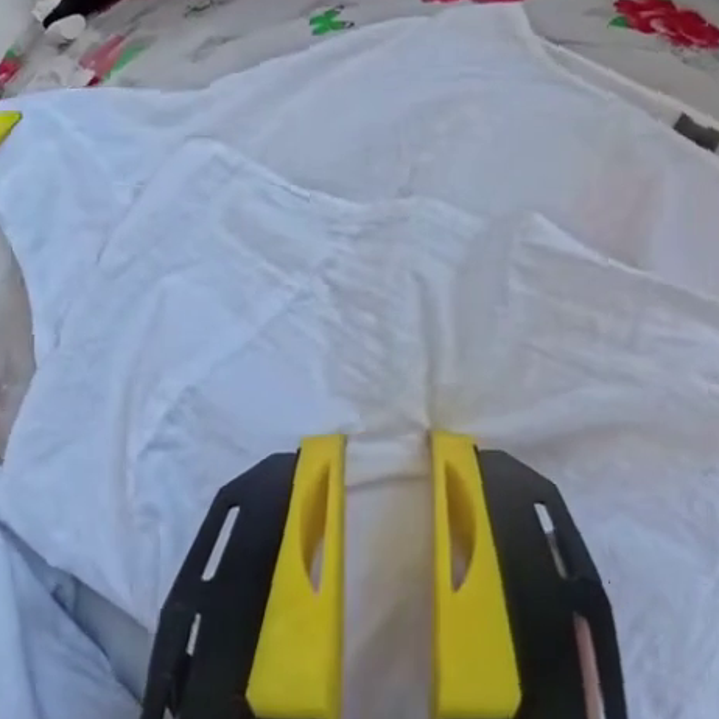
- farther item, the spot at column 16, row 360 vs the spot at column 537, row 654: The spot at column 16, row 360
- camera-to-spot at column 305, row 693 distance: 2 in
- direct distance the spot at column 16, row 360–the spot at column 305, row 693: 18 in
